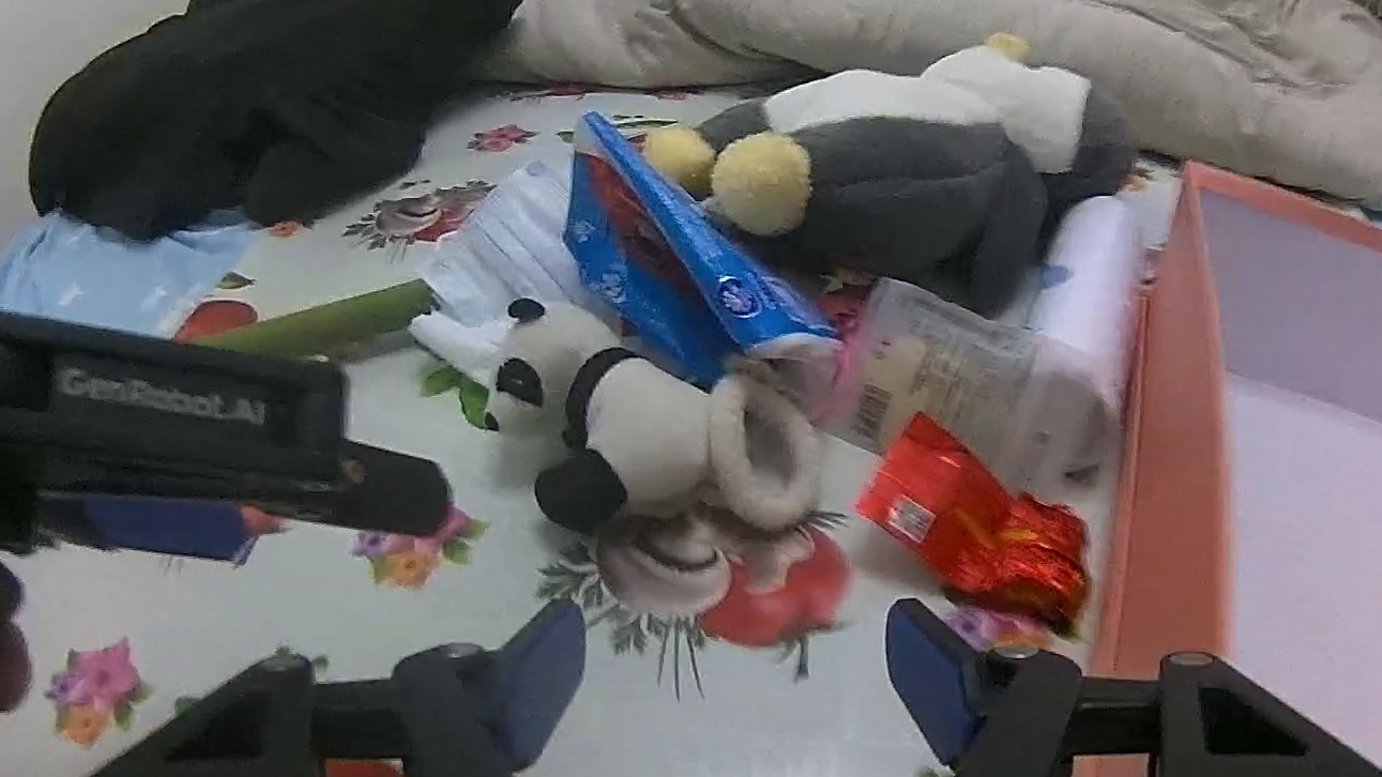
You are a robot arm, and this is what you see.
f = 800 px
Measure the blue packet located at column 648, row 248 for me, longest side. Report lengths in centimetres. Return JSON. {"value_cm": 15.1}
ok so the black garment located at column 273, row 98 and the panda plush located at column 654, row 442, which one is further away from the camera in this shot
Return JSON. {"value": "black garment"}
